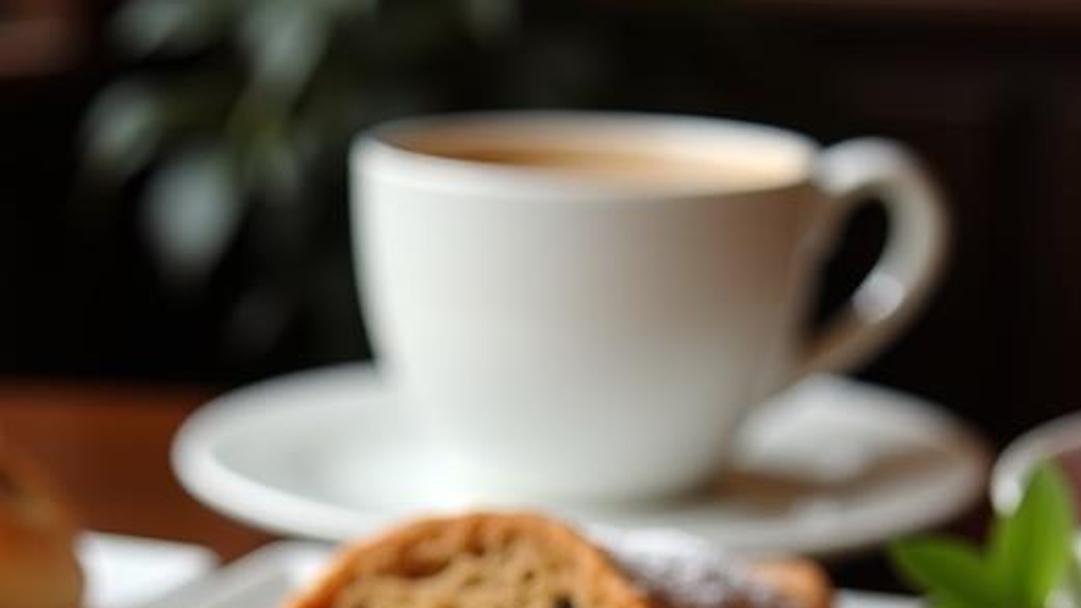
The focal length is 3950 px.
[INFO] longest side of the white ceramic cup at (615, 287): 105mm
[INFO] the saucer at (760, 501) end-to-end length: 149mm
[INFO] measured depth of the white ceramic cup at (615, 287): 697mm
